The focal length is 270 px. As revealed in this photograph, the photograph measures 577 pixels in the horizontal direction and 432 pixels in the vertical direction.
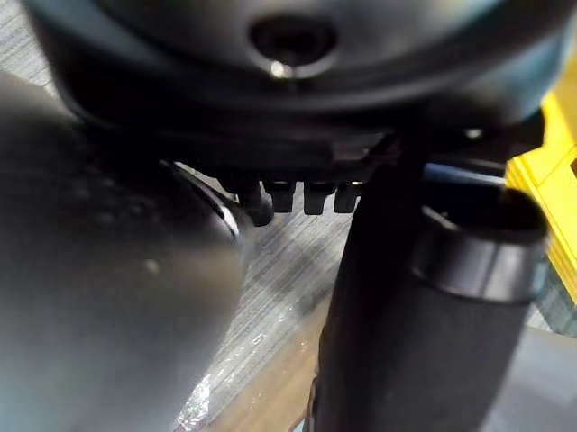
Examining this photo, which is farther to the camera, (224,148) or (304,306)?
(304,306)

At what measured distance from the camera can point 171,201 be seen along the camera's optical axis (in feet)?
0.24

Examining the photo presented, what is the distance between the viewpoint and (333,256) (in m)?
0.65

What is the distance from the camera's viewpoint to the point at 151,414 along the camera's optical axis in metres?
0.06

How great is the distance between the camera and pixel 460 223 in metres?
0.05

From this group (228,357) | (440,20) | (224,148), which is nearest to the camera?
(440,20)

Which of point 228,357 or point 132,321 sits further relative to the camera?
point 228,357

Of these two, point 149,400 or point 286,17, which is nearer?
point 286,17

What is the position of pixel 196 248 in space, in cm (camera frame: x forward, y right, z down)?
(7.6, -3.0, 0.5)

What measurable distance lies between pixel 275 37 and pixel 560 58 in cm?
4.6

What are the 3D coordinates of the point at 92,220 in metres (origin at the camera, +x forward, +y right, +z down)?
(0.055, -0.043, -0.002)

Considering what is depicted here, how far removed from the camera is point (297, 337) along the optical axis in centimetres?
62.9

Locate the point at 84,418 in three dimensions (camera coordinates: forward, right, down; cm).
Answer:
(4.9, -4.0, 3.5)

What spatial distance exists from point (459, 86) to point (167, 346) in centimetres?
8.1

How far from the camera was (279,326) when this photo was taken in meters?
0.65

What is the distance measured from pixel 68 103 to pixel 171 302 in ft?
0.16

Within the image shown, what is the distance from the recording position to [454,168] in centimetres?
5.1

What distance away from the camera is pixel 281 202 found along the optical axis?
0.14m

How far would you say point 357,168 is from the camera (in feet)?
0.23

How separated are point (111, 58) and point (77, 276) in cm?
3.9

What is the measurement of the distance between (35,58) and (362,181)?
727mm

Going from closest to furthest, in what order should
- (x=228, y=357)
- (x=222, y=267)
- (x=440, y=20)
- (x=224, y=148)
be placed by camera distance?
1. (x=440, y=20)
2. (x=224, y=148)
3. (x=222, y=267)
4. (x=228, y=357)

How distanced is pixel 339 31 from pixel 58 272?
2.45 inches
